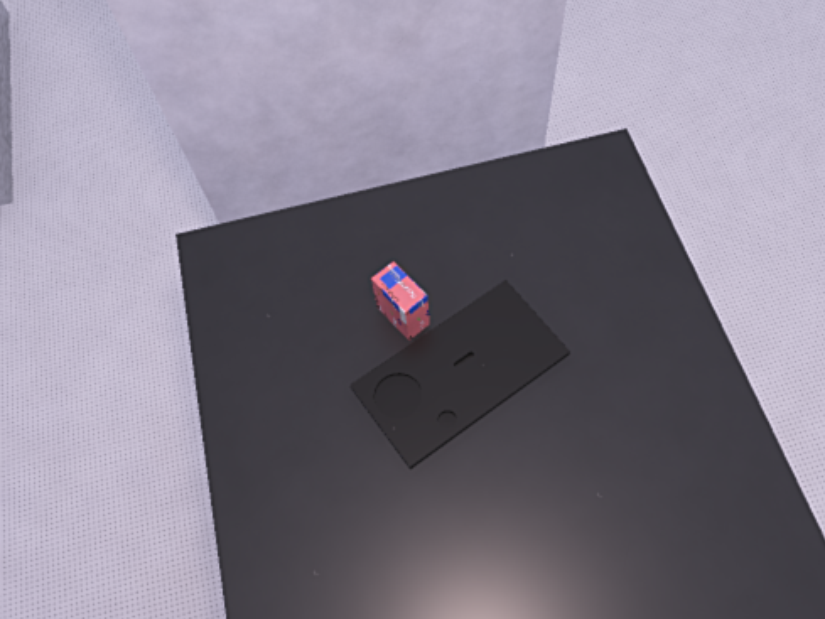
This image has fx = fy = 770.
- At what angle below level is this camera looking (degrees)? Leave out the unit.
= 63
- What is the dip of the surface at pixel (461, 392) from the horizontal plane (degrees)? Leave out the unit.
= 0
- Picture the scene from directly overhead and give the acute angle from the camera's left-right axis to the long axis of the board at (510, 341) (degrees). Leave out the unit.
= 35
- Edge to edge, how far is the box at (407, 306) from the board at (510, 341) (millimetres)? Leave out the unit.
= 7
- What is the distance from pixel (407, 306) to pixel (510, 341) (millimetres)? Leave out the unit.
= 123
